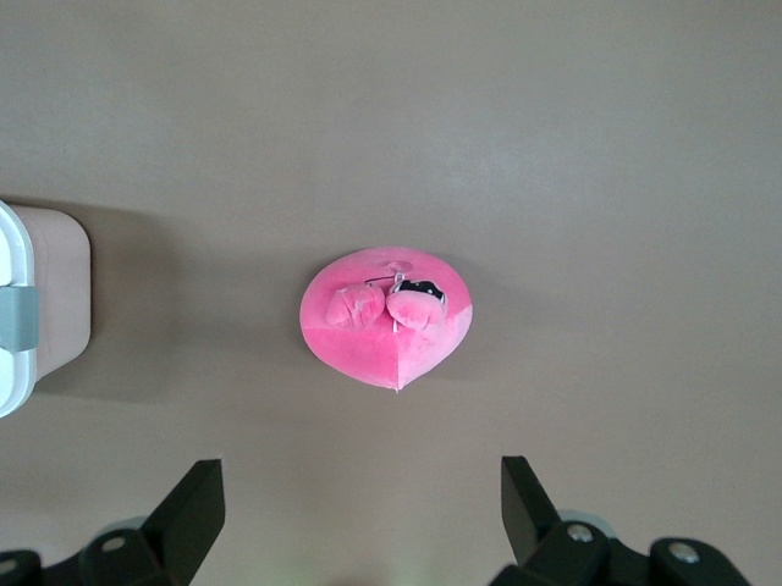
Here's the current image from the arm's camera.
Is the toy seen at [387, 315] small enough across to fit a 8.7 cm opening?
nope
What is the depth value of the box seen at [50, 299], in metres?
Depth: 0.508 m.
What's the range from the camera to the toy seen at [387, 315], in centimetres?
Depth: 44.2 cm.
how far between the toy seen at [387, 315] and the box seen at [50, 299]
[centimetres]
37.3 cm or so.
